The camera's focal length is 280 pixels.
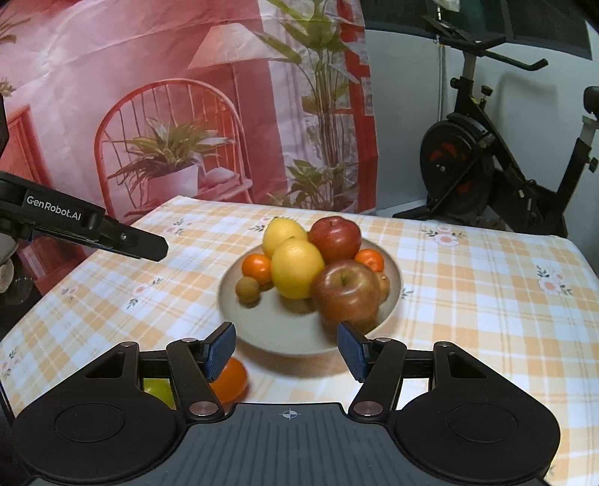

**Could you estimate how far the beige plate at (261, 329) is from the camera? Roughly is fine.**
around 27cm

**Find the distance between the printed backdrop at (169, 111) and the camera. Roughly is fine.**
around 59cm

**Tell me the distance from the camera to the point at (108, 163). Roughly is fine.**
around 57cm

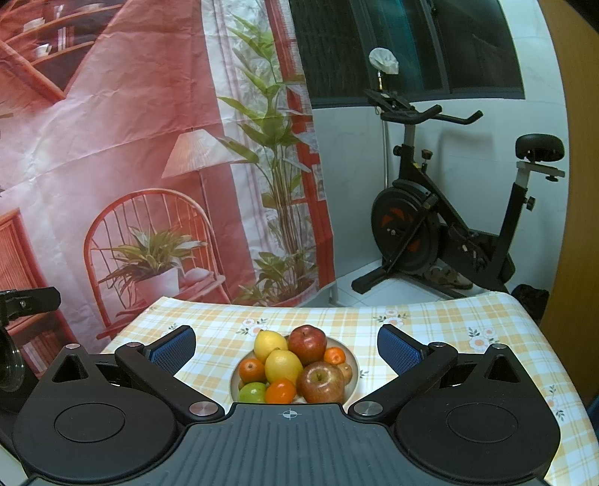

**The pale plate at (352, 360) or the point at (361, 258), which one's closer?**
the pale plate at (352, 360)

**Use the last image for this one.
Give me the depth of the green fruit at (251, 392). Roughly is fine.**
around 35cm

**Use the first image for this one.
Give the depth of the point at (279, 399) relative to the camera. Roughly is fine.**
around 21cm

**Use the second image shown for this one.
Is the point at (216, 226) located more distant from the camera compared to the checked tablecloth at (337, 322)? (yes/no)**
yes

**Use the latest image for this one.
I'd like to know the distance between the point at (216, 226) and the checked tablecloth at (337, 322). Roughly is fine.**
around 51cm

